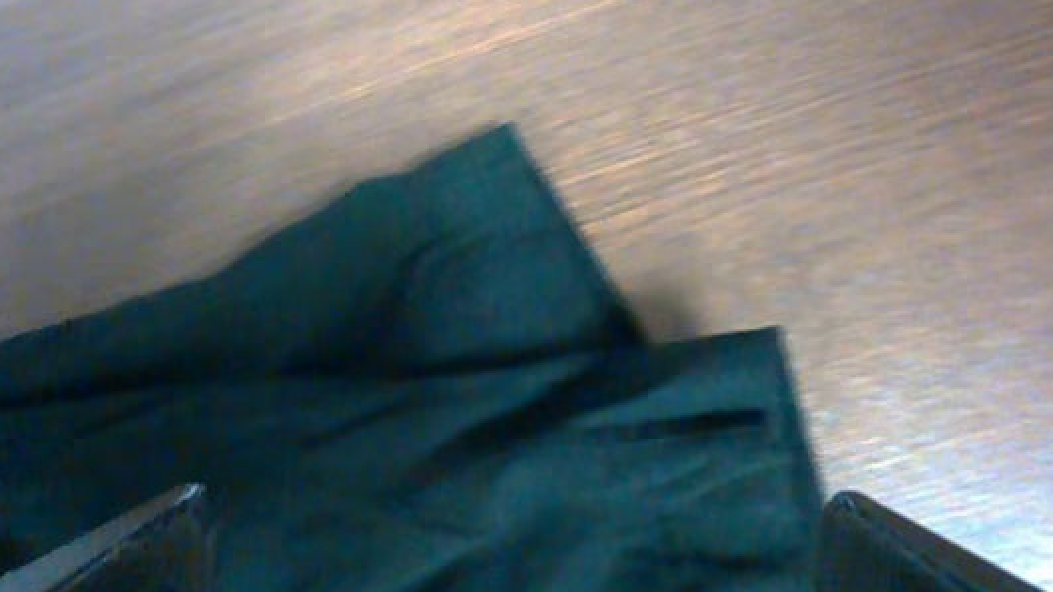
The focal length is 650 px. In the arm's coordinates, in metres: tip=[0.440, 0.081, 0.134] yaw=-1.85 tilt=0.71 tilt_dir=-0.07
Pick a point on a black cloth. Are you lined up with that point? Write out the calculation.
Black cloth: pixel (501, 475)
Going straight down, the gripper lands at: (584, 484)
Gap right in the picture ≈ -0.030 m
Gap up in the picture ≈ 0.003 m
Picture right, in the arm's axes = (cos(yaw), sin(yaw)) = (cos(-1.85), sin(-1.85)) = (-0.276, -0.961)
Picture up, in the arm's axes = (-sin(yaw), cos(yaw)) = (0.961, -0.276)
Move = gap right * picture right + gap up * picture up = -0.030 * (-0.276, -0.961) + 0.003 * (0.961, -0.276) = (0.011, 0.028) m
Goal = tip + move = (0.440, 0.081) + (0.011, 0.028) = (0.451, 0.109) m
Length of the move = sqrt(0.011^2 + 0.028^2) = 0.030 m
Lined up (within 0.02 m)? 0.030 >= 0.02, so no
